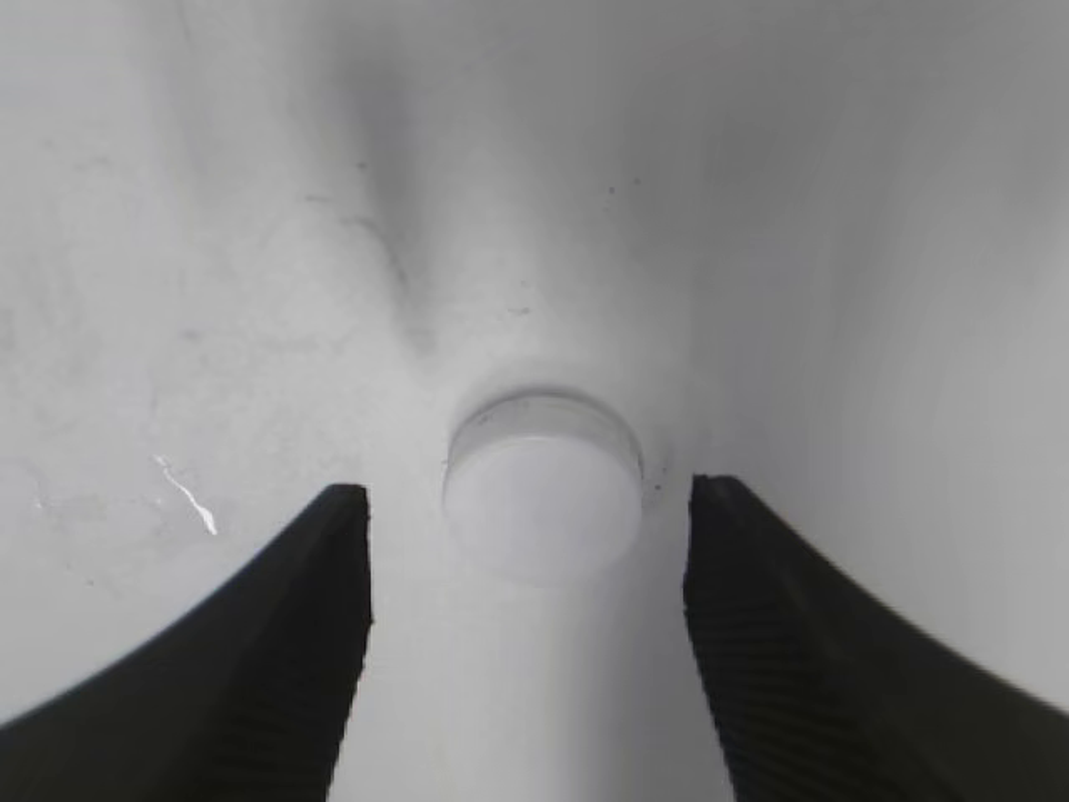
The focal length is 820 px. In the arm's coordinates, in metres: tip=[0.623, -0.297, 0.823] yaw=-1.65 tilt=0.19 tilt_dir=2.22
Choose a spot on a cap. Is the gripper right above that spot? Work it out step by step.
Cap: pixel (543, 487)
Spot straight below the gripper: (553, 411)
Error right in the image: about -0.002 m
Error up in the image: about -0.015 m
Image right, in the arm's axes = (cos(yaw), sin(yaw)) = (cos(-1.65), sin(-1.65)) = (-0.079, -0.997)
Image up, in the arm's axes = (-sin(yaw), cos(yaw)) = (0.997, -0.079)
Move = error right * image right + error up * image up = -0.002 * (-0.079, -0.997) + (-0.015) * (0.997, -0.079) = (-0.015, 0.003) m
New position = tip + move = (0.623, -0.297) + (-0.015, 0.003) = (0.608, -0.294) m
Length of the move = sqrt((-0.015)^2 + 0.003^2) = 0.015 m
Lined up (within 0.02 m)? 0.015 < 0.02, so yes
